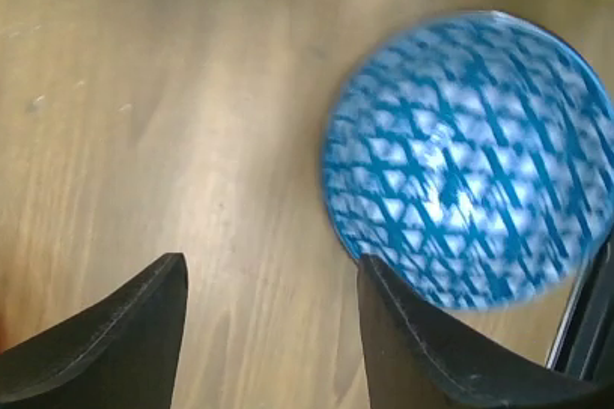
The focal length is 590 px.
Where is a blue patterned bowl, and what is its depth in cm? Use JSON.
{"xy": [474, 160], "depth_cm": 22.9}
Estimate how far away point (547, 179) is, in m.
0.229
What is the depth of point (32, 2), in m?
0.301
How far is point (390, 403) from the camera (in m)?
0.101
